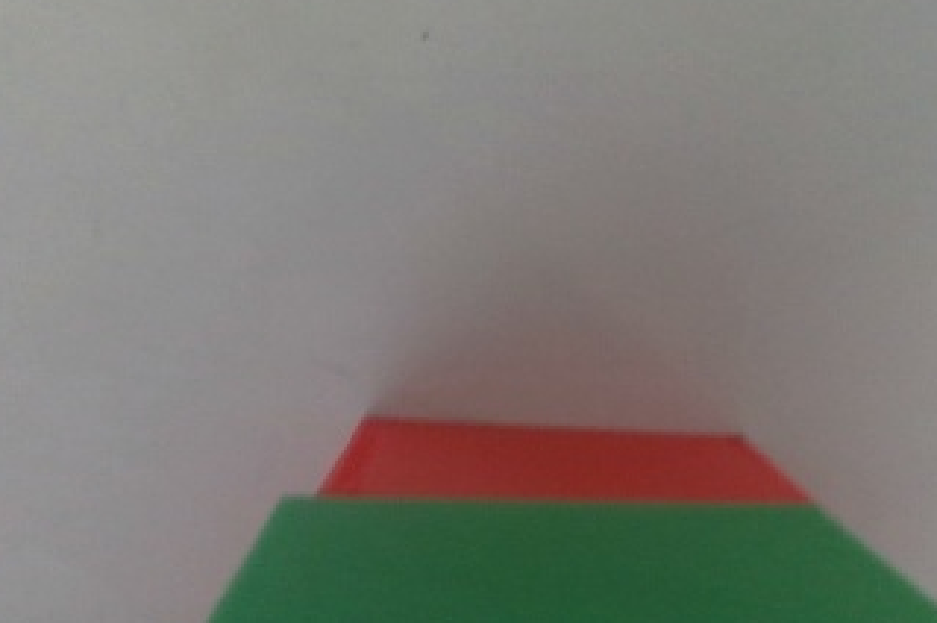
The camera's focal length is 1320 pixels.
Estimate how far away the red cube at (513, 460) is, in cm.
16.3
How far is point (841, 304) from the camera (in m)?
0.165
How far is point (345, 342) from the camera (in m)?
0.166
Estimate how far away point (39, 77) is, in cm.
16.0
